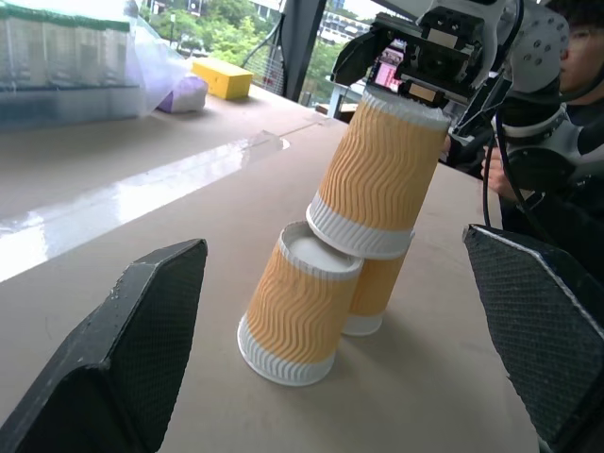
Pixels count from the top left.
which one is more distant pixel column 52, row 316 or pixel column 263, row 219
pixel column 263, row 219
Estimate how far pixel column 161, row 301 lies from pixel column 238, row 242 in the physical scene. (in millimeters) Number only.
269
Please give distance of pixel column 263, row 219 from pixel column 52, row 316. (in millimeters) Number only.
209
